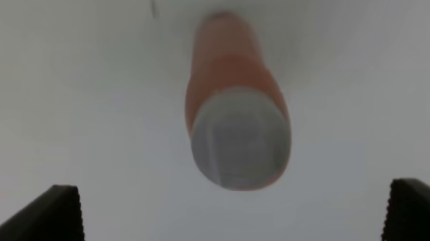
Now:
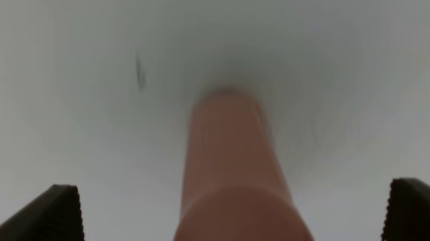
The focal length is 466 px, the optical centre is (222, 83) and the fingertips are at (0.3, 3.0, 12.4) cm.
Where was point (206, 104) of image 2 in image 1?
[207, 25]
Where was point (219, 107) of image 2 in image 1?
[217, 23]
